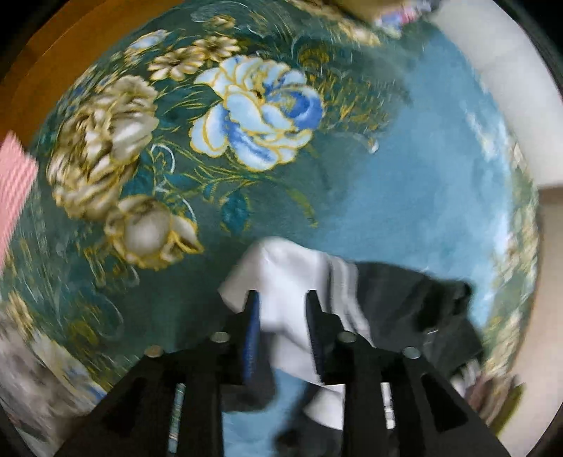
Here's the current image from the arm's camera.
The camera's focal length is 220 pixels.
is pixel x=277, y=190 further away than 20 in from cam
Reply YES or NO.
NO
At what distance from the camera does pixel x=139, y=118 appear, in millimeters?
The depth is 209 mm.
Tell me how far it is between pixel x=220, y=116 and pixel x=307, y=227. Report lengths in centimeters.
The distance is about 18.0 cm.
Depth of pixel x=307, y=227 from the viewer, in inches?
Around 10.0 in.
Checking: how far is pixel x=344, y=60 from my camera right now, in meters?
It's about 0.280 m away.
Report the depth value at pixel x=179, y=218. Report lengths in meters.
Approximately 0.225 m.
